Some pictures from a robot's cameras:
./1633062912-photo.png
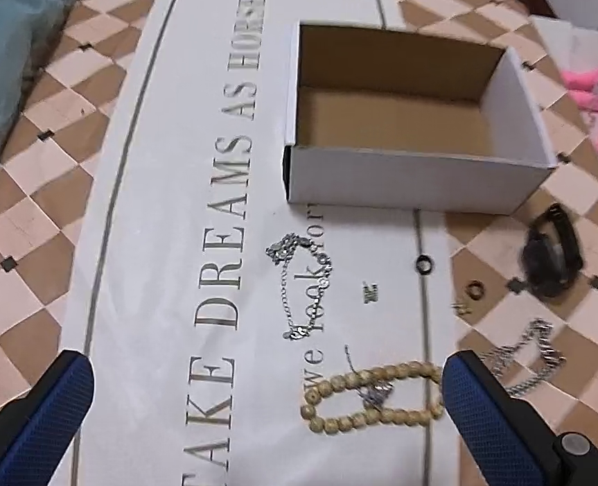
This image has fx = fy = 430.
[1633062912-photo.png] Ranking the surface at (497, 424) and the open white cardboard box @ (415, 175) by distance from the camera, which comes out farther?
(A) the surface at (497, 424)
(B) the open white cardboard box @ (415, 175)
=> (B) the open white cardboard box @ (415, 175)
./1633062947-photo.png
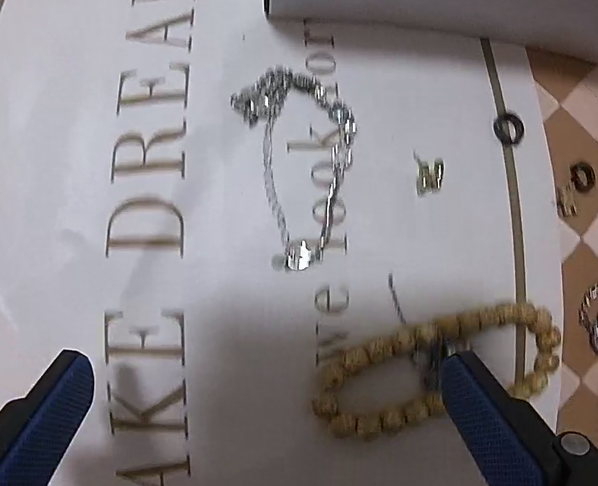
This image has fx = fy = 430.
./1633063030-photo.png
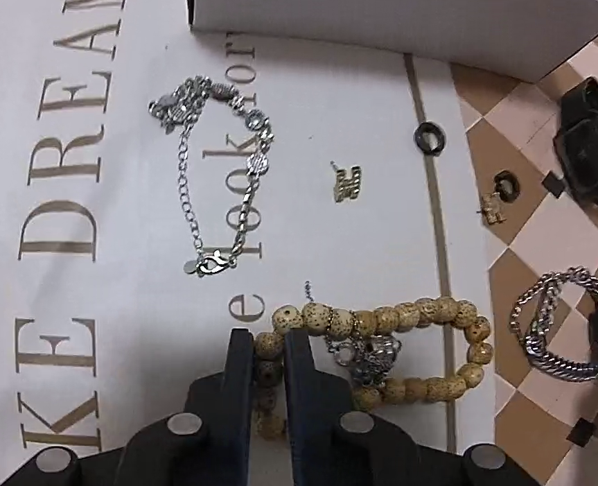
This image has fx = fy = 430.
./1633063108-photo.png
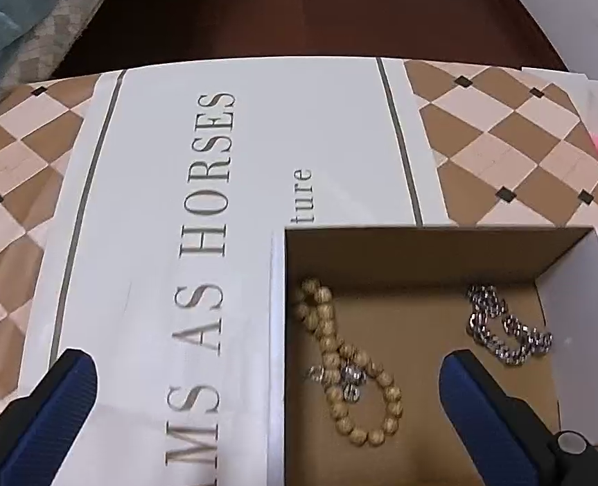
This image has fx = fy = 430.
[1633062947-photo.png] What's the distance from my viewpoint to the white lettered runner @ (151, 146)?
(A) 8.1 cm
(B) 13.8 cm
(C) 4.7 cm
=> (B) 13.8 cm
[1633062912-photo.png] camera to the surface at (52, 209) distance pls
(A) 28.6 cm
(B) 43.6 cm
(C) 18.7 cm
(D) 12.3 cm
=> (A) 28.6 cm
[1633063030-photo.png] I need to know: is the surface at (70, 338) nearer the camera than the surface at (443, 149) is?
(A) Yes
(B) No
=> (A) Yes
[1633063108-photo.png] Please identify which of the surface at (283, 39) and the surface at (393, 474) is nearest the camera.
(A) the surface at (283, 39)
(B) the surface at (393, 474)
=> (B) the surface at (393, 474)
